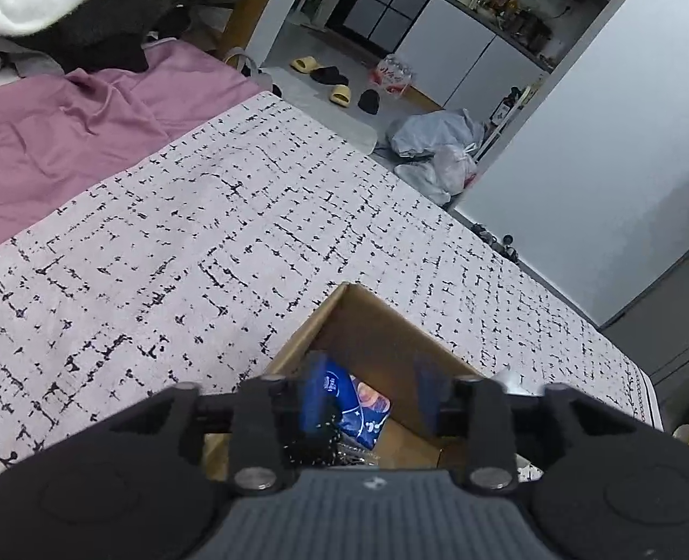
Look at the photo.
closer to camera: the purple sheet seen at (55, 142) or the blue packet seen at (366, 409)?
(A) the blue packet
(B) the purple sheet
A
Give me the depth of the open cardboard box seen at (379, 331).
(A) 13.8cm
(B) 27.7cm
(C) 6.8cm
B
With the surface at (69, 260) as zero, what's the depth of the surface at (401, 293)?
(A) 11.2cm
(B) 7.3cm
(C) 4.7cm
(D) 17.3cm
D
